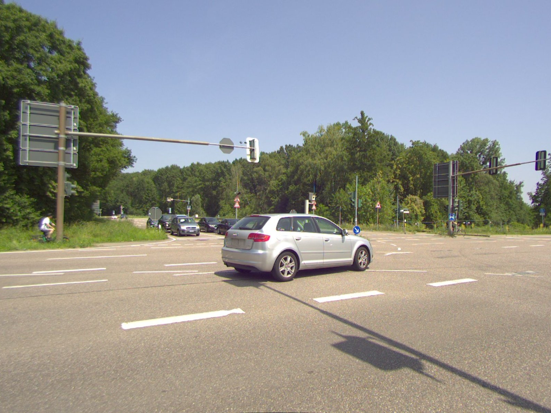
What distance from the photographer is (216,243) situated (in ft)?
23.4

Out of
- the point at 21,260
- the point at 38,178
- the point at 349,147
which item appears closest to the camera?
the point at 21,260

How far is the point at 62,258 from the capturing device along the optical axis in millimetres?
10517

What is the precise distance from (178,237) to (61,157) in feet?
26.5

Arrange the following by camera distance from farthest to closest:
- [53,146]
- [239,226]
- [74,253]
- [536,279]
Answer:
[53,146]
[74,253]
[536,279]
[239,226]

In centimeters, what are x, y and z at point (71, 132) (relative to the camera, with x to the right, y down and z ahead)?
(-978, -340, 1640)

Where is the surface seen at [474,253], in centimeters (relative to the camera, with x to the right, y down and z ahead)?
(770, 177, 1304)

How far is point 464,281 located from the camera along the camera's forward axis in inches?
282

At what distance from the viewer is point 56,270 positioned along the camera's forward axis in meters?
7.94

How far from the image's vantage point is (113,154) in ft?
105

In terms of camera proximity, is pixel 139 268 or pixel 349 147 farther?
pixel 349 147

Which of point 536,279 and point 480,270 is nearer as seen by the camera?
point 536,279

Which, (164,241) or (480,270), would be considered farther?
(164,241)

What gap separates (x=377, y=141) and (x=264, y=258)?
255ft

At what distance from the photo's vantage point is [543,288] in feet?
21.8

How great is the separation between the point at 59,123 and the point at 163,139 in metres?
4.72

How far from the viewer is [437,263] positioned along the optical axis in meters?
9.79

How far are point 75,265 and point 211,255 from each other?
14.9 feet

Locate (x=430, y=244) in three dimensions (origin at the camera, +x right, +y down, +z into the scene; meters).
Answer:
(8.16, 1.93, 17.73)

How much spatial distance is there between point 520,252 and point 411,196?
5742 cm

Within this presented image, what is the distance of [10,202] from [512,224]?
62.9m

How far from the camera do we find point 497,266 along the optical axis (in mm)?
9392

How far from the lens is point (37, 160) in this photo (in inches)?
635
